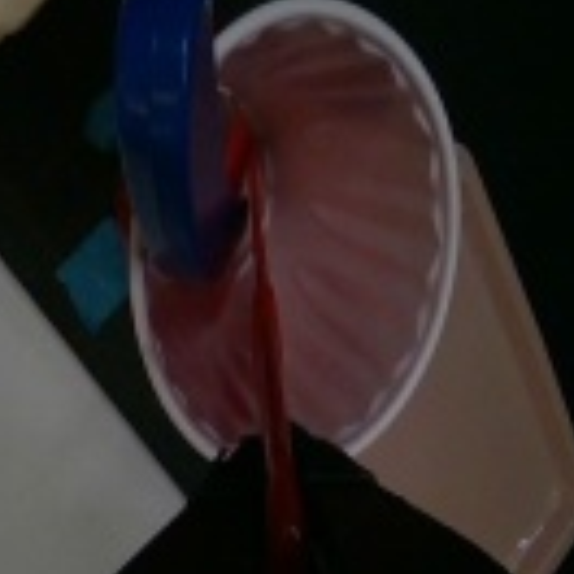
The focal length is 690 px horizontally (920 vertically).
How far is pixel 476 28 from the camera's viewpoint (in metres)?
0.322

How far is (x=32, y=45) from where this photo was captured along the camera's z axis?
24.6 cm

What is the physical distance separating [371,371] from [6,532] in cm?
15.9

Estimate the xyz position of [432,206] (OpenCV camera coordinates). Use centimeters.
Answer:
(4.2, -1.7, 20.7)

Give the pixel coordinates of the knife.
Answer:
[271, 376]

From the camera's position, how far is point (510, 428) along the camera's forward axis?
36.6 centimetres

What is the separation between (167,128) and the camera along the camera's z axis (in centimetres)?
11.2

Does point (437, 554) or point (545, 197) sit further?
point (545, 197)

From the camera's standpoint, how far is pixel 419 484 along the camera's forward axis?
346mm

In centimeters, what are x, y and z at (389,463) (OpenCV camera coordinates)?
(5.0, 6.5, 33.5)

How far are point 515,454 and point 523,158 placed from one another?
0.116m

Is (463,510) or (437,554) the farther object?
(463,510)

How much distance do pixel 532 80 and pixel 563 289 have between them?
0.084 m

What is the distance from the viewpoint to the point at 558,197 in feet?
1.178

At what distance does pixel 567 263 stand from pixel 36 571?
0.285 metres

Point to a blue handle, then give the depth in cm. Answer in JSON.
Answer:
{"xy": [163, 119], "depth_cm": 11.1}

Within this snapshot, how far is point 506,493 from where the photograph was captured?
0.373m

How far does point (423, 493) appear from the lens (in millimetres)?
348

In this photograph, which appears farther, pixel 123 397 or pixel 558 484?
pixel 558 484
